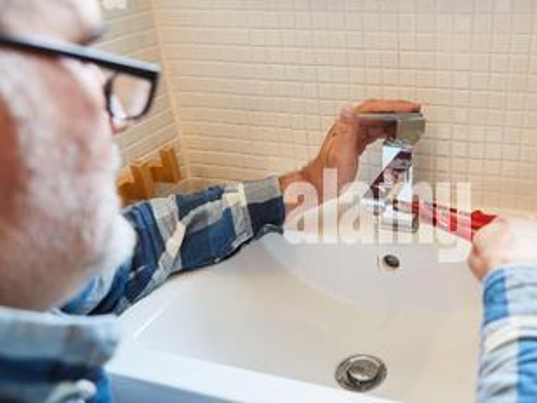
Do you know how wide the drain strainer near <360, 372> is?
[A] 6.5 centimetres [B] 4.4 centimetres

A

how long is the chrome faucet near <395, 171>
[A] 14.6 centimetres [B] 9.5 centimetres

A

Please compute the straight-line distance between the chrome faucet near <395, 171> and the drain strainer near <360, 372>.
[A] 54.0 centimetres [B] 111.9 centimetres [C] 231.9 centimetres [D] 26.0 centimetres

D

